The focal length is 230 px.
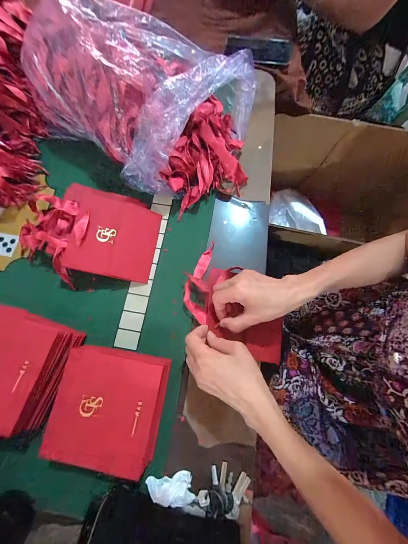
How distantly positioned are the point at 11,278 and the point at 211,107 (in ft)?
1.597

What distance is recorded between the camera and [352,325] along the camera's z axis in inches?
15.29

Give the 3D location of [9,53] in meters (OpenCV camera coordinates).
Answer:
(-0.389, -0.437, 0.455)

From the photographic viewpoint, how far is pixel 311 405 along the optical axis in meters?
0.395

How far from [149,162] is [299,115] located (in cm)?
48.7

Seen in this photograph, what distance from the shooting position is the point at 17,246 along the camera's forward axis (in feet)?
1.424

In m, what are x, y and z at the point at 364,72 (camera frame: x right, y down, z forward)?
(0.450, -0.561, 0.638)

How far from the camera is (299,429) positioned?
392mm

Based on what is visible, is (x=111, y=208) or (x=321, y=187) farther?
(x=321, y=187)

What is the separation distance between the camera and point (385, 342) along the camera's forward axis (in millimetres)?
319

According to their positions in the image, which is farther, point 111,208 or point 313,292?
point 111,208

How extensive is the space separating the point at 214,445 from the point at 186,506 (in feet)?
0.257

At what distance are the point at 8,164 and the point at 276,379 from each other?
25.14 inches

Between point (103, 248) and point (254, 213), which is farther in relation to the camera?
point (254, 213)

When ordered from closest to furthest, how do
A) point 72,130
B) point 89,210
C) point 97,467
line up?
point 97,467 < point 89,210 < point 72,130

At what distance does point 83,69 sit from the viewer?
36.0 cm

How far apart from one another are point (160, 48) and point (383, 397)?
2.054ft

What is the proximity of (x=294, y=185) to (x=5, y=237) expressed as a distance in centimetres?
85.6

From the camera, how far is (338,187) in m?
0.811

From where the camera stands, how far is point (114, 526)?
1.240 ft

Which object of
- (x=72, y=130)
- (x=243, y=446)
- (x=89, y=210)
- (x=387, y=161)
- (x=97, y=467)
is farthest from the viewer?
(x=387, y=161)

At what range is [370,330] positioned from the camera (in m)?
0.368

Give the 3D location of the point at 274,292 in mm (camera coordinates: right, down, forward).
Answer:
(99, 29, 321)
